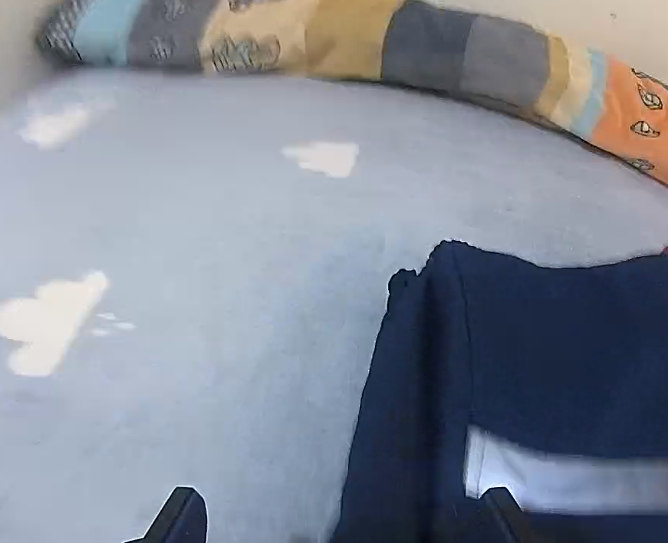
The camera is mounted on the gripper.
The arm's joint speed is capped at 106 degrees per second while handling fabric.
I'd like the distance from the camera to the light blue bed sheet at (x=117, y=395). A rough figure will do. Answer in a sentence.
The camera is 9 inches from the light blue bed sheet at (x=117, y=395).
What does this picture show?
It shows a folded navy blue cloth item with a white band lying on a light blue sheet with white cloud-like shapes, with a multicoloured padded roll behind it.
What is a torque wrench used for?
It is used to tighten a bolt or nut to a chosen amount of torque.
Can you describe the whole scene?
A pale blue sheet with white cloud-like patches fills most of the view, and a dark navy cloth item with a white band lies on it at the lower right. A long padded roll with patches of grey, yellow, teal and orange runs along the far edge, in front of a pale wall. Two dark gripper tips poke in at the bottom.
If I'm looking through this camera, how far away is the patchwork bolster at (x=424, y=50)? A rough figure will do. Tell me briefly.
Approximately 23 inches.
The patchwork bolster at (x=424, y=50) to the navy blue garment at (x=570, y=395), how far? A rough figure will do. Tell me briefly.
Around 22 inches.
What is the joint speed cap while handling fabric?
106 degrees per second
